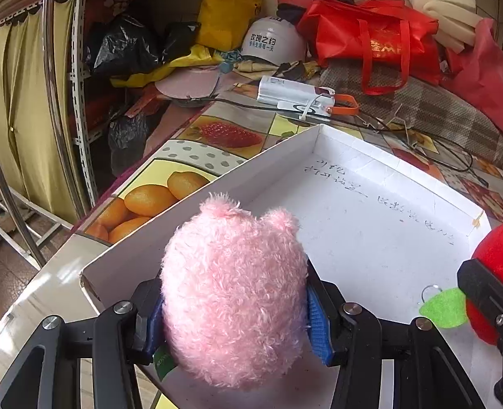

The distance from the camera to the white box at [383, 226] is 22.1 cm.
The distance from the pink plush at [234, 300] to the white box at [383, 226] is 19.8 cm.
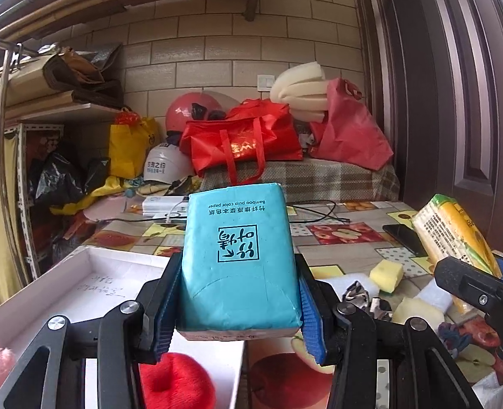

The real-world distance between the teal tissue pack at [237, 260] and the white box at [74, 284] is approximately 30.4 cm.
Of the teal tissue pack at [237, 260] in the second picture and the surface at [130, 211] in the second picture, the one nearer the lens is the teal tissue pack at [237, 260] in the second picture.
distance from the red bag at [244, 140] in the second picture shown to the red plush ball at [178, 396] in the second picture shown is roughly 77.6 cm
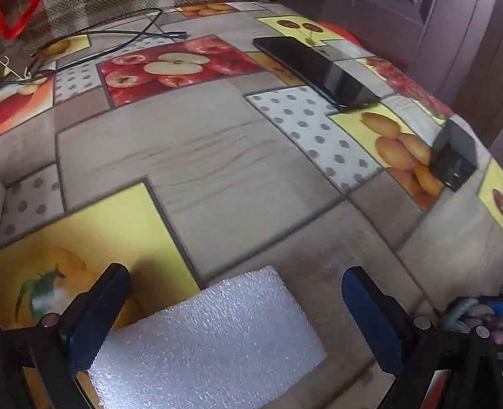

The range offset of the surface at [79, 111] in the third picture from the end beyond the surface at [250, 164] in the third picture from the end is 46.7 cm.
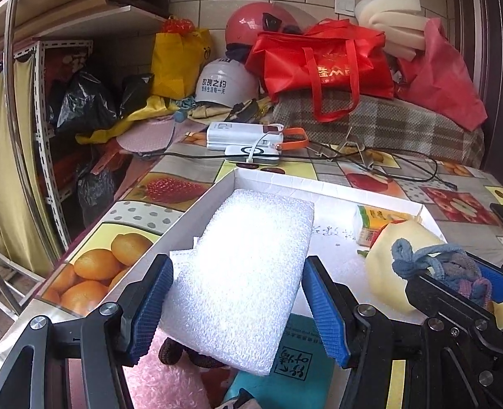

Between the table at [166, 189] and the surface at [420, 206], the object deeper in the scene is the table at [166, 189].
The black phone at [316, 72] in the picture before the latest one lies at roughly 24.7 cm from the camera.
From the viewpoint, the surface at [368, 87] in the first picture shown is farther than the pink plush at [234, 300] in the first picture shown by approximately 48.8 cm.
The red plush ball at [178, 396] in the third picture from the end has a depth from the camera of 11.7 cm.
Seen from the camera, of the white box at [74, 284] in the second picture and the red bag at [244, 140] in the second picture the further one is the red bag.
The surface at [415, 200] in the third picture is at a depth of 16.9 cm.
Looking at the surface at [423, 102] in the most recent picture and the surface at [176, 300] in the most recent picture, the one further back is the surface at [423, 102] in the most recent picture.
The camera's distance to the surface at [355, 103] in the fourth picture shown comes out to 56.0 cm.
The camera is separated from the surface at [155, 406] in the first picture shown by 8.8 cm.
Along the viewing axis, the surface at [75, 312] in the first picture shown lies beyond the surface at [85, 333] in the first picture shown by 5.1 cm.
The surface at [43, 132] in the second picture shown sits 81.2 cm from the camera.
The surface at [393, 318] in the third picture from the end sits 23.4 cm from the camera.
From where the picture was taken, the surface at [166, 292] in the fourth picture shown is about 9.9 cm away.
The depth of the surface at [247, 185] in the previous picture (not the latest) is 15.0 cm.
